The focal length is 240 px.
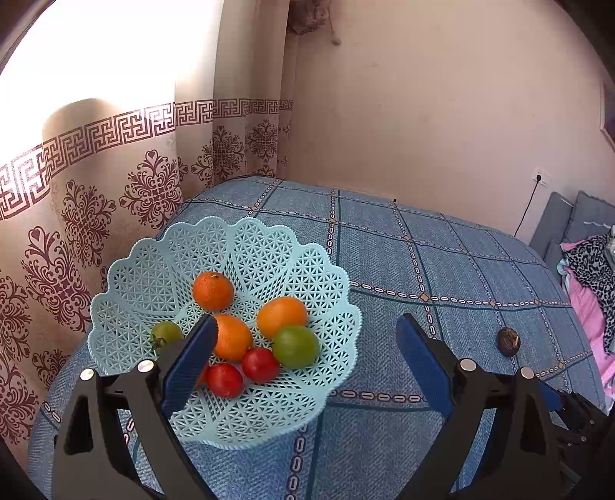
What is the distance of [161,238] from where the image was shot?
295 millimetres

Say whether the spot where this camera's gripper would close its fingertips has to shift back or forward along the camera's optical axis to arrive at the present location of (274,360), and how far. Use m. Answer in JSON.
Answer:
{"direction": "forward", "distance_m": 0.032}

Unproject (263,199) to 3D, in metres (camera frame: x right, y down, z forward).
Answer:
(-0.074, -0.095, 0.413)

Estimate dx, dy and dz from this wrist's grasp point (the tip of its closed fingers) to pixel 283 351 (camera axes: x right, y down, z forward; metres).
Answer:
(-0.015, 0.035, 0.026)

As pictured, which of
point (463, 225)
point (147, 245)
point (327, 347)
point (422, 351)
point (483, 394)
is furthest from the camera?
point (463, 225)

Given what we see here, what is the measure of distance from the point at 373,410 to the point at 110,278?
24.9 centimetres

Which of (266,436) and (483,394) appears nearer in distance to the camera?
(483,394)

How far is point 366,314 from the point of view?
23.7cm

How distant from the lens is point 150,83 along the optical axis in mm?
230

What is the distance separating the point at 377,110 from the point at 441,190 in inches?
20.72

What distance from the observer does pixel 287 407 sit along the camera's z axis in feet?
0.427

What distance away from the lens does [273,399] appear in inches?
5.65

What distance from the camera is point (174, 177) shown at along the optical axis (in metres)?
0.343

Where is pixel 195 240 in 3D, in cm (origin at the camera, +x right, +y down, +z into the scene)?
(-11.8, -1.3, 23.6)

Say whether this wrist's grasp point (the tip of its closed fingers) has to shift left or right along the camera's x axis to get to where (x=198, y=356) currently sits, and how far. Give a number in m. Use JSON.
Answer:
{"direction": "left", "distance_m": 0.044}

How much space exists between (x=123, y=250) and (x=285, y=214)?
30.1cm

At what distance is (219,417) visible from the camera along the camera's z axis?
0.122 m

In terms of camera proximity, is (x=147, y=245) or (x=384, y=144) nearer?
(x=147, y=245)

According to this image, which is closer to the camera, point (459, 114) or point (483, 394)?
point (483, 394)

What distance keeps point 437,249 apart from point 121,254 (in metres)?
0.557

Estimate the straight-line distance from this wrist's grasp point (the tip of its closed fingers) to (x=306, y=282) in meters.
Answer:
0.097

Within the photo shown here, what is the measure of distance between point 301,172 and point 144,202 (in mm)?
945

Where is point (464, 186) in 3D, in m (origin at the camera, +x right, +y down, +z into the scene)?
(0.854, -0.352, 1.027)

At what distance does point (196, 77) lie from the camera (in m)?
0.331

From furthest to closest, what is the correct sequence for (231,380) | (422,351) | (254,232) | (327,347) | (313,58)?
1. (313,58)
2. (254,232)
3. (327,347)
4. (231,380)
5. (422,351)

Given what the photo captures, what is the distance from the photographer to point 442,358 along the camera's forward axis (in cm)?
7.2

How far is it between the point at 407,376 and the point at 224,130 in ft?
2.015
